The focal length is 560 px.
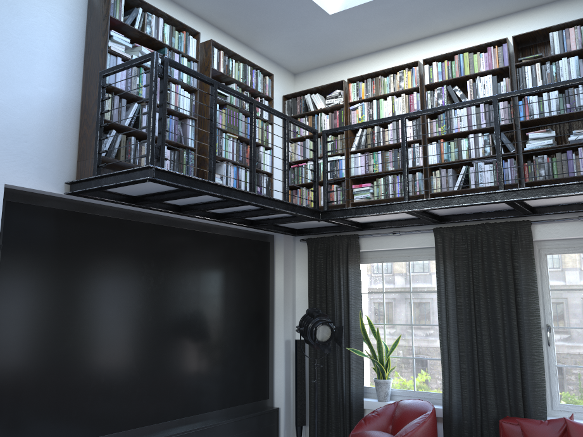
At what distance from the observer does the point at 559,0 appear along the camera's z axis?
545 centimetres

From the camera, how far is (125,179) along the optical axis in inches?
154

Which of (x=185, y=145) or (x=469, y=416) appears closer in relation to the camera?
(x=185, y=145)

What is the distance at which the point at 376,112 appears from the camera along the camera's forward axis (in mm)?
6137

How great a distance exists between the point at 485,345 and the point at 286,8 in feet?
12.5

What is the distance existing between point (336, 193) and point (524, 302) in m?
2.23

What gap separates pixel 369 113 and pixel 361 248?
1.50m

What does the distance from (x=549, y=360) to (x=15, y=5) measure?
5377mm

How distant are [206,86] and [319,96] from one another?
68.1 inches

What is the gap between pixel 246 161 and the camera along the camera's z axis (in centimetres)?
576

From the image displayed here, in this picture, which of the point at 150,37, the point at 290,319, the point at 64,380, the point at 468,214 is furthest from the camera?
the point at 290,319

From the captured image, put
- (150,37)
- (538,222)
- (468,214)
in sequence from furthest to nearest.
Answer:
(468,214) → (538,222) → (150,37)

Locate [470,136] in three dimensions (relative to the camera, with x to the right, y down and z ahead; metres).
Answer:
(1.76, -0.81, 5.51)

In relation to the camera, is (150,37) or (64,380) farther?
(150,37)

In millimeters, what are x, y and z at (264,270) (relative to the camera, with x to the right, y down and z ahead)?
(-306, 603, 6469)

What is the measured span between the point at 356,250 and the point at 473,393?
1853 mm

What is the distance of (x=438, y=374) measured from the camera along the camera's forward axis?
5.81 m

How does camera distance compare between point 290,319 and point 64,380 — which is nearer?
point 64,380

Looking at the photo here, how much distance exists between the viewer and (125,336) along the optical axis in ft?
15.6

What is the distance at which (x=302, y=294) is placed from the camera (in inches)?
263

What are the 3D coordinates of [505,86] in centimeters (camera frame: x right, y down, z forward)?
(205, -127, 537)

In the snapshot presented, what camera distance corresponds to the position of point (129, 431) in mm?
4713

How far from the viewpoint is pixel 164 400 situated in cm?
506
